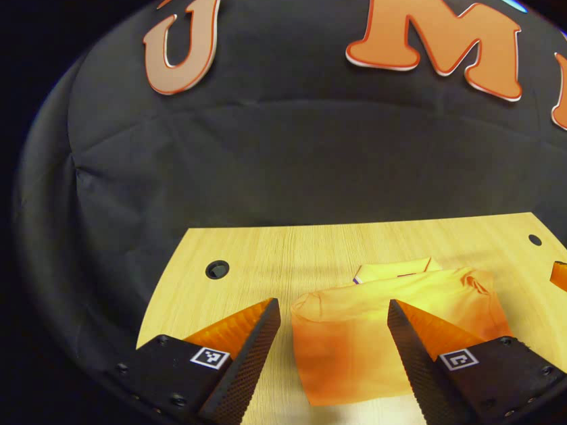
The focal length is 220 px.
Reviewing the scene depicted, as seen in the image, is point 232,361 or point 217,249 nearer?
point 232,361

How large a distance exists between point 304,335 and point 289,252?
21.4 centimetres

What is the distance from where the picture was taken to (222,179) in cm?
45.7

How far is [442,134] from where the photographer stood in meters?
0.303

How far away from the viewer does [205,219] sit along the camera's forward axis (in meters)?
0.558

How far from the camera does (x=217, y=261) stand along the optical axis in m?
0.468

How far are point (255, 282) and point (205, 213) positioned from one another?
0.250m

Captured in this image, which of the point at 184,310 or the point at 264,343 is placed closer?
the point at 264,343

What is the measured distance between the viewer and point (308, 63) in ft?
0.871

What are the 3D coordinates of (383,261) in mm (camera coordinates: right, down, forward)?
(198, 113, 392)

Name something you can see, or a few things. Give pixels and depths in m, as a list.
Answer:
- orange shirt [376, 326]: 0.272 m

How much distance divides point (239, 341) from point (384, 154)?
39.9 cm

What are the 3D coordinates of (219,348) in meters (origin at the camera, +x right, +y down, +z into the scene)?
(-0.036, 0.073, 0.082)

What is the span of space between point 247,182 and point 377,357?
1.434 ft

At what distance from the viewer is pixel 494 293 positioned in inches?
9.20

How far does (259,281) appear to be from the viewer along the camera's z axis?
0.407 meters

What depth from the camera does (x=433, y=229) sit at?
43.5cm

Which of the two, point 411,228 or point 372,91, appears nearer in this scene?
point 372,91
